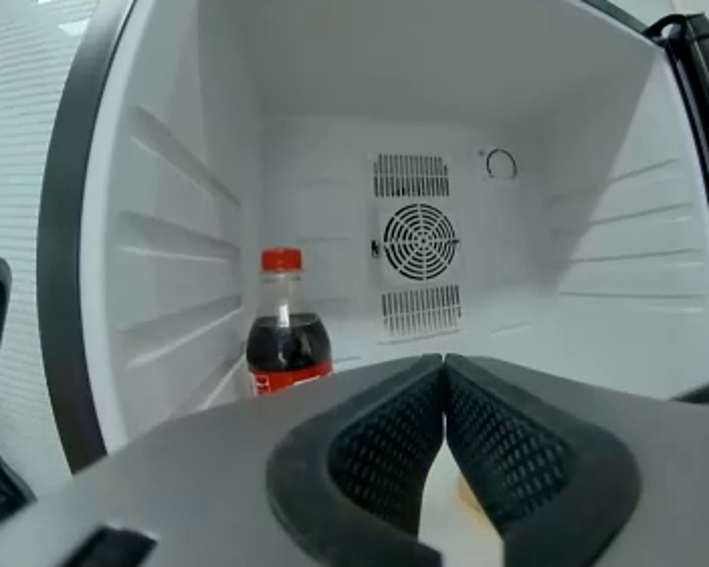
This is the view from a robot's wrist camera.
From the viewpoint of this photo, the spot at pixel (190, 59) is 13 cm away.
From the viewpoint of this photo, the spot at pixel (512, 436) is 7 cm away.
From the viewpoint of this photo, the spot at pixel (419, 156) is 31 cm away.
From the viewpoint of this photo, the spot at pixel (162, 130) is 12 cm away.
